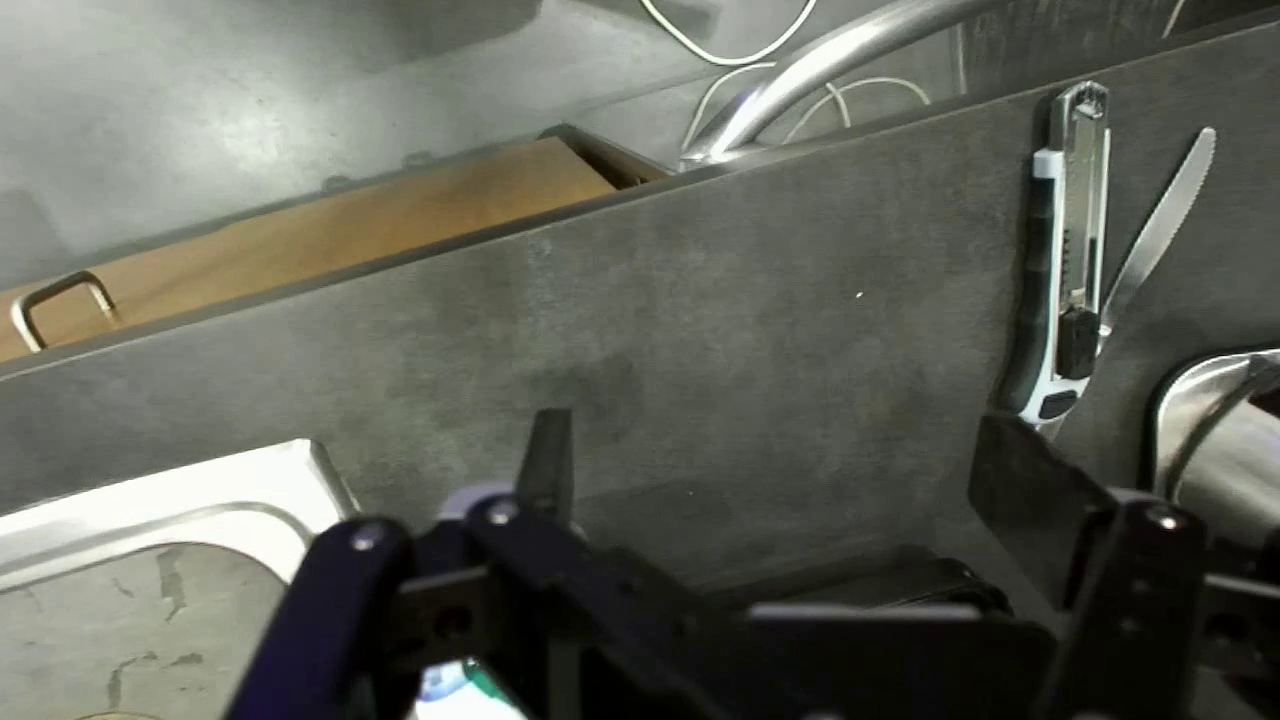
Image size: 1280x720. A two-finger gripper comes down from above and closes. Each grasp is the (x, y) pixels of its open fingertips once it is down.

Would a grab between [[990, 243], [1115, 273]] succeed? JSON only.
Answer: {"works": true}

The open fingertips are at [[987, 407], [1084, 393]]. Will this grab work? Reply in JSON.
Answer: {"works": false, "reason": "slips"}

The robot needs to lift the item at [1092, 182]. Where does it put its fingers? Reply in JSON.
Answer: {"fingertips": [[991, 280], [1110, 279]]}

